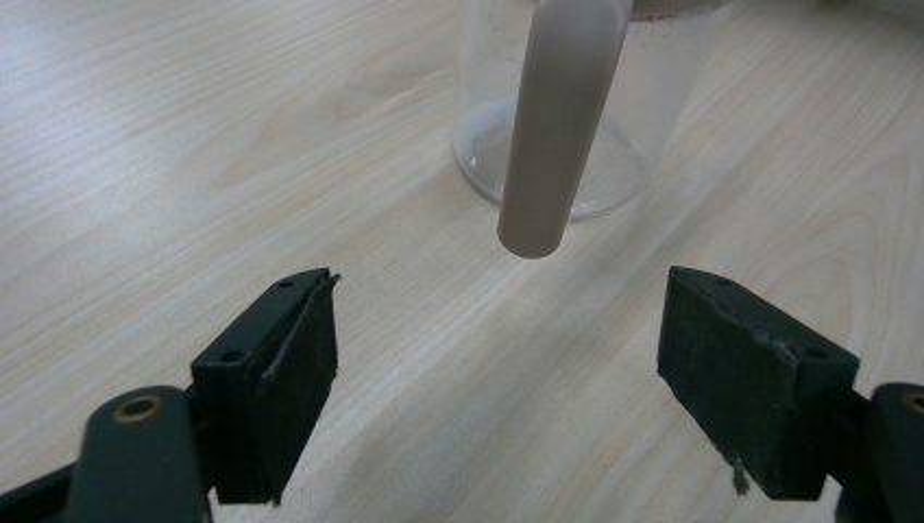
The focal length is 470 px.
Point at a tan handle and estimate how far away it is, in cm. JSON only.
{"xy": [578, 27], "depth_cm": 8.8}
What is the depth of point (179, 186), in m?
0.171
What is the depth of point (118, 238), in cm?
15.7
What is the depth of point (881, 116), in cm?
21.5
